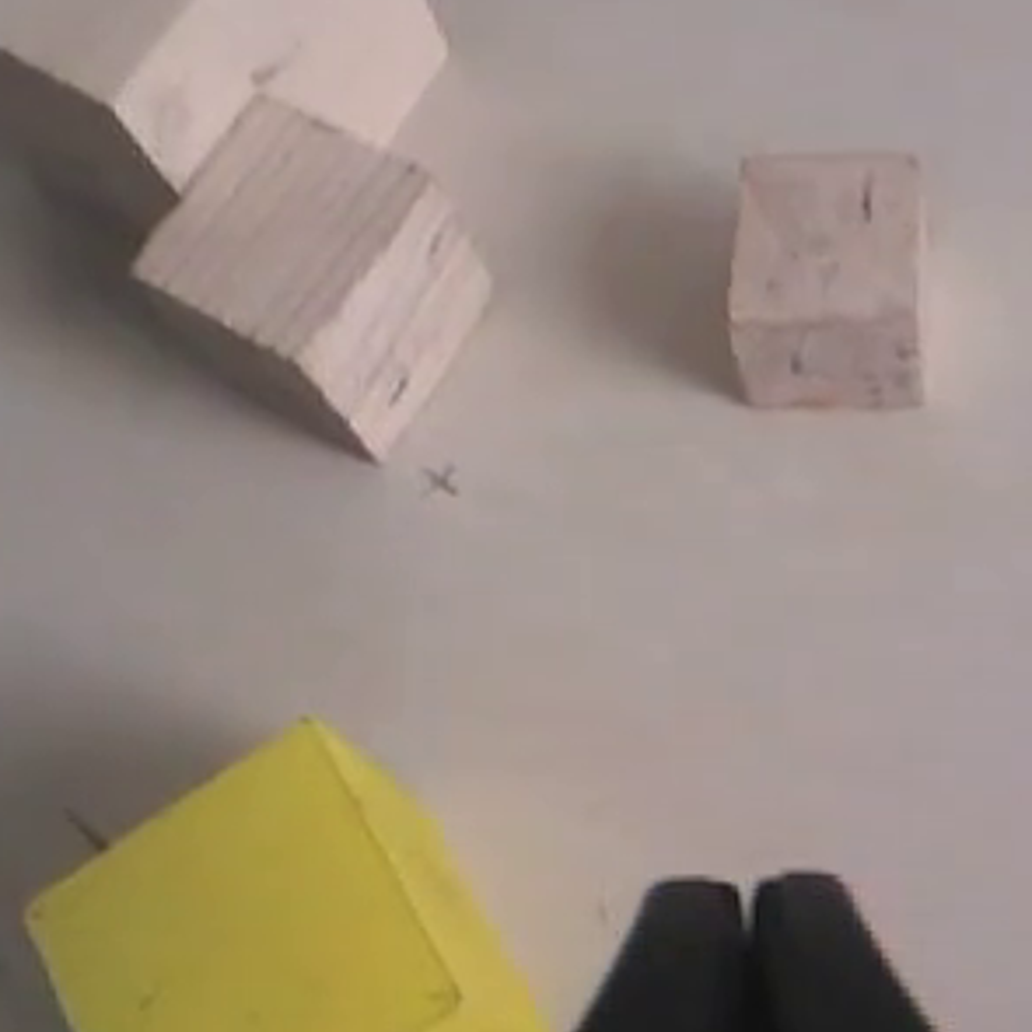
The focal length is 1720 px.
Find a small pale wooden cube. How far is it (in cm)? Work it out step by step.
Position in the image: (827, 260)
Opposite edges: (829, 155), (829, 407)
Apparent size = 407 - 155 = 252 px
Real size ≈ 5.4 cm
Distance from the camera = focal length · real size / apparent size = 1720 · 5.4 / 252 = 36.9 cm
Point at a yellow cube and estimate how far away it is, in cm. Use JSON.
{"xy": [278, 963], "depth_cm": 29.6}
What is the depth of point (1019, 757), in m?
0.35
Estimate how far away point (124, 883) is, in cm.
30.6
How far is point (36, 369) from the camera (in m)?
0.42
